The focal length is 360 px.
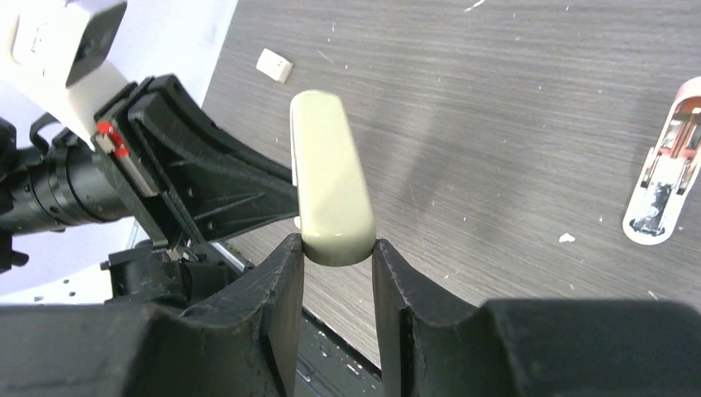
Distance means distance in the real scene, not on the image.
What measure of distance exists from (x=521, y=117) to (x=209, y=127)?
0.846ft

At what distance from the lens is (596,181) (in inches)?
10.80

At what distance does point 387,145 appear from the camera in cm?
39.0

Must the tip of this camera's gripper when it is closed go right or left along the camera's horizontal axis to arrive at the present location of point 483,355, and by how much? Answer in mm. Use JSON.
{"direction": "right", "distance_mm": 20}

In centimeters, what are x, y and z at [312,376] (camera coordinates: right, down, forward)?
(-3.9, 19.7, 40.5)

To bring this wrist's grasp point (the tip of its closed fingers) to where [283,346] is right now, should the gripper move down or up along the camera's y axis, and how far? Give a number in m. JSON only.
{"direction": "down", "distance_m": 0.021}

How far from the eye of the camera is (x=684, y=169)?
22.9cm

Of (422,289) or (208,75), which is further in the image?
(208,75)

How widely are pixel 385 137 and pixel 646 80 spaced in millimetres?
224

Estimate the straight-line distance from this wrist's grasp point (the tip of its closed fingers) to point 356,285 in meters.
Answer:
0.25

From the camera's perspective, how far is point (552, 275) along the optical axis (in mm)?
283

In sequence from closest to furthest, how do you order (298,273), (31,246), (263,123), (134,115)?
(298,273)
(134,115)
(263,123)
(31,246)

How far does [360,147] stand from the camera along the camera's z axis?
1.351 ft

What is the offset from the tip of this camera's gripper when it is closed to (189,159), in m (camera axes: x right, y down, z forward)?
(-0.087, -0.043, 0.056)

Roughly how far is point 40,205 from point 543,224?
0.36 meters

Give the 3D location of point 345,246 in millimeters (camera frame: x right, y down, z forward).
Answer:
(0, 16, 128)

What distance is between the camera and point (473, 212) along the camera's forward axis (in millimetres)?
327

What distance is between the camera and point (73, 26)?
0.16 metres

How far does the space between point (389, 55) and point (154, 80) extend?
0.880 ft

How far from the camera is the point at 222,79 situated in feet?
1.97

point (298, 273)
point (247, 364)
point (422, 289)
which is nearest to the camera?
point (247, 364)

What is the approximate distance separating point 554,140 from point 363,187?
0.756 ft

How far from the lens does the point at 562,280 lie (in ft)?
0.91

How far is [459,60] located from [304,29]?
0.24 meters

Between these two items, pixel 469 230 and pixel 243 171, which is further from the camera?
pixel 469 230

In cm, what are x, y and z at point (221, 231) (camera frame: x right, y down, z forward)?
(-8.6, 1.9, 24.6)

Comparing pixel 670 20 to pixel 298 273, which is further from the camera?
pixel 670 20
